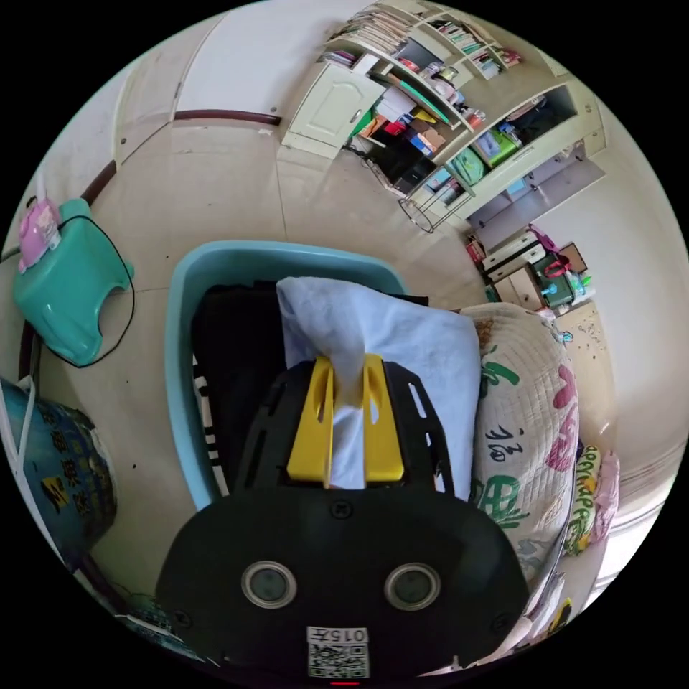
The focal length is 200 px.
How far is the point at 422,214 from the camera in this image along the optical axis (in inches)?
71.88

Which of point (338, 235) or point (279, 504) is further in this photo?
point (338, 235)

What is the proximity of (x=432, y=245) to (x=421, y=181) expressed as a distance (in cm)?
70.6

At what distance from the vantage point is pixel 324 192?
1.094 meters

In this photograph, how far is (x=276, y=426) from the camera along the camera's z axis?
7.6cm

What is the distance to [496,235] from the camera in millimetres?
2119

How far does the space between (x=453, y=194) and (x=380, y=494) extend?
2968 mm

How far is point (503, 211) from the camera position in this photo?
6.497ft

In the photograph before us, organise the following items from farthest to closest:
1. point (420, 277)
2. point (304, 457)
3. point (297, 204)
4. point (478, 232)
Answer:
point (478, 232) → point (420, 277) → point (297, 204) → point (304, 457)

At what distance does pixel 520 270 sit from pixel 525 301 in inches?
14.37

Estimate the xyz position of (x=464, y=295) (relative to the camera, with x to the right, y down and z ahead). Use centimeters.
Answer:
(110.1, -52.4, 164.8)

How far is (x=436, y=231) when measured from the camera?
1.847 meters

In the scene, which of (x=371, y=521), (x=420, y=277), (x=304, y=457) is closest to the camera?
(x=371, y=521)

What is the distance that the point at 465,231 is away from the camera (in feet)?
7.953

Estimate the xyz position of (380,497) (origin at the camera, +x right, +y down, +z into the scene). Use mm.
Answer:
(10, 41, 48)

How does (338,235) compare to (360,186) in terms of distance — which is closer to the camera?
(338,235)

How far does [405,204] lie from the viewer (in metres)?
1.671

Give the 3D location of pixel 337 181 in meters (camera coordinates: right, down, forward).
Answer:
(-0.065, -1.313, 1.228)

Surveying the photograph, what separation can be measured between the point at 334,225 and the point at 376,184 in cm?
108.3

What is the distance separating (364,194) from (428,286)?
0.919 meters

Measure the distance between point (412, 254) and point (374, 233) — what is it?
35.9cm

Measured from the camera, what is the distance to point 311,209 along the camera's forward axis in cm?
97.6

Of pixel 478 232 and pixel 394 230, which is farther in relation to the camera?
pixel 478 232
